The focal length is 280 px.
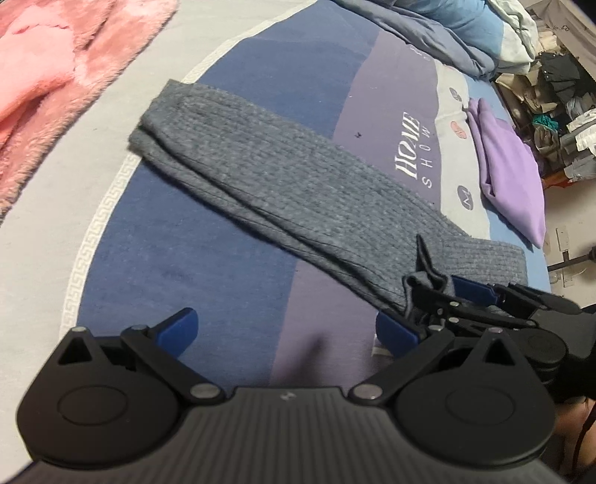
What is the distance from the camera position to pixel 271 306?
0.649 ft

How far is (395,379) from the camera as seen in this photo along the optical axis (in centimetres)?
6.4

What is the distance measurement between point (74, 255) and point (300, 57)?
12.83 inches

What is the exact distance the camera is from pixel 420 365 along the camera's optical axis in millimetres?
69

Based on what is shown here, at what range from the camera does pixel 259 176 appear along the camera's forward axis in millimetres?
216

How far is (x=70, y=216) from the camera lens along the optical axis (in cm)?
16.0

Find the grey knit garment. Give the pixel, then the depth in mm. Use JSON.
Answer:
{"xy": [282, 178], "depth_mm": 224}

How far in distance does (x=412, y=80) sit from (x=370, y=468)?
0.514 meters

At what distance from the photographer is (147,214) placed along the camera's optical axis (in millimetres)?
184

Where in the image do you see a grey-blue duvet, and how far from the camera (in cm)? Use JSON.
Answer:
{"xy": [421, 33], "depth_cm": 43.0}

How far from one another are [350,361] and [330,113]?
0.808 feet

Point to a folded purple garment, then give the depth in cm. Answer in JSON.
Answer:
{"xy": [506, 174], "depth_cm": 33.0}

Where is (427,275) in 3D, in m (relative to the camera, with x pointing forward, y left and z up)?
(0.221, -0.128, -0.026)

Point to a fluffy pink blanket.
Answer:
(48, 75)

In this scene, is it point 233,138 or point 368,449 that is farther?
point 233,138

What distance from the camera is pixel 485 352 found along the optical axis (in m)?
0.067

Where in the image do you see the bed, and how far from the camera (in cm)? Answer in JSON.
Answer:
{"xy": [156, 242], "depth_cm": 18.1}

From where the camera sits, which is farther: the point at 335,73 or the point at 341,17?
the point at 341,17

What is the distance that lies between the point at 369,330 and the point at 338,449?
0.192 m

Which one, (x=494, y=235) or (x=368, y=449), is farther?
(x=494, y=235)

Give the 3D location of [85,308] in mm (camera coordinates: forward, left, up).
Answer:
(150, 134, -42)

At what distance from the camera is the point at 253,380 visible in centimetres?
17.7
